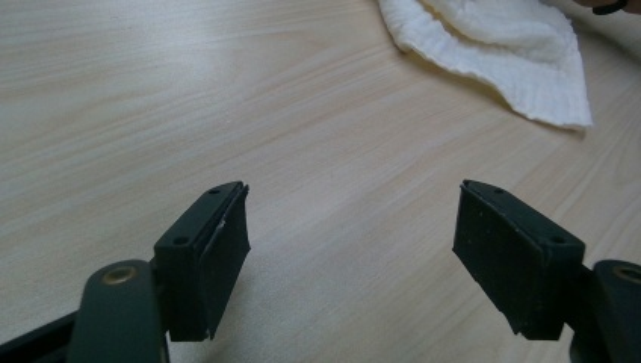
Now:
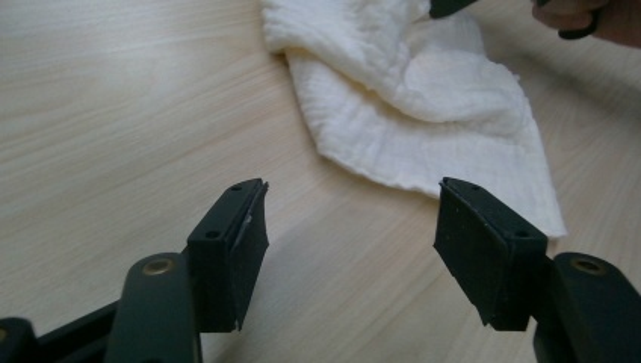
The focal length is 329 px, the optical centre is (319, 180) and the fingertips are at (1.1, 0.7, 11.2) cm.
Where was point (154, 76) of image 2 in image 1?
[238, 65]
